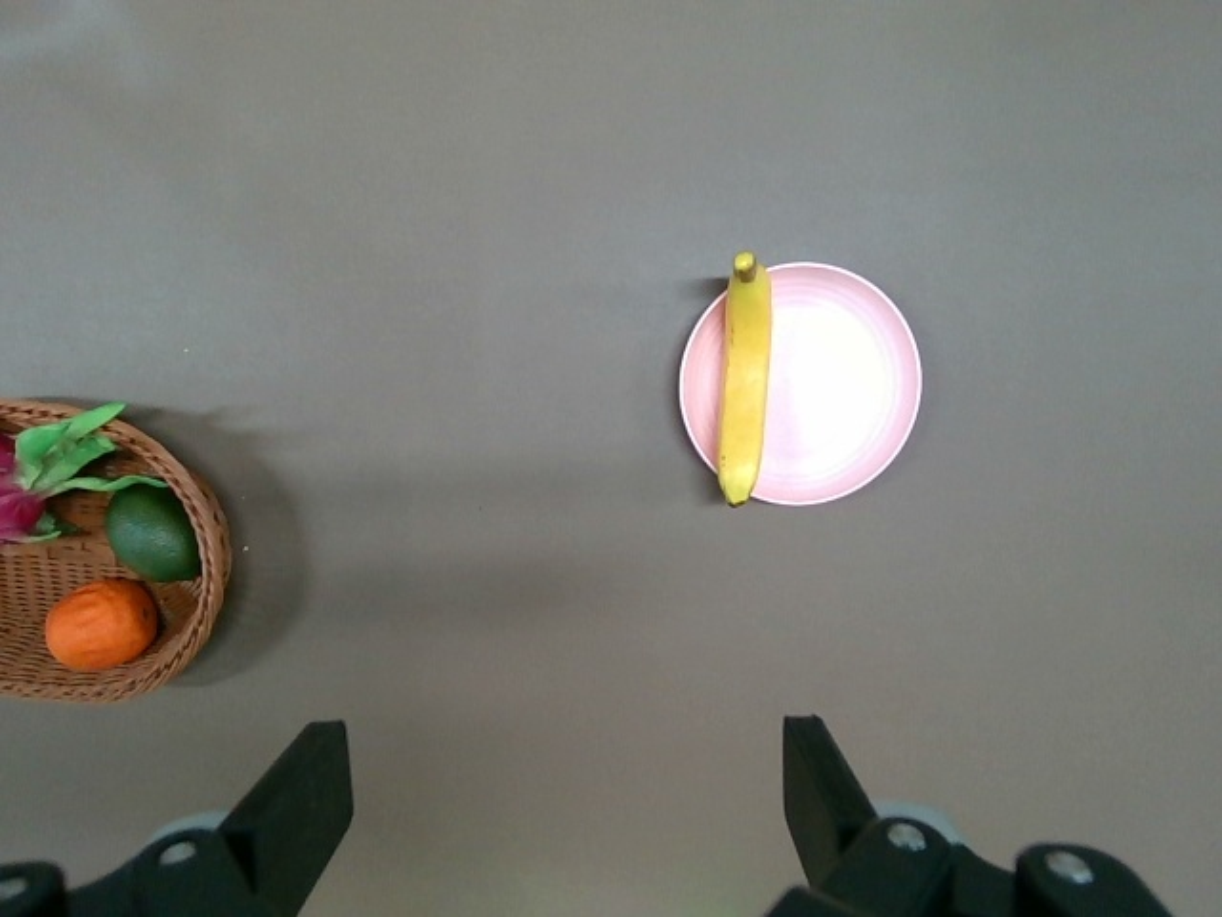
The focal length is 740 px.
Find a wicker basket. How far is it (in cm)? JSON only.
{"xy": [41, 574], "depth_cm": 64.3}
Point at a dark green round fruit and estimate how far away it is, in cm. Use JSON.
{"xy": [149, 533], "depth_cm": 57.5}
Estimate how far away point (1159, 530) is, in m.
0.632
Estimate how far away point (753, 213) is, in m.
0.608
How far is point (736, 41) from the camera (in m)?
0.591
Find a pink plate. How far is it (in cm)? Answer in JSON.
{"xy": [846, 362], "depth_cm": 61.2}
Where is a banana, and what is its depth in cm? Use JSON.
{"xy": [749, 300], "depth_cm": 55.2}
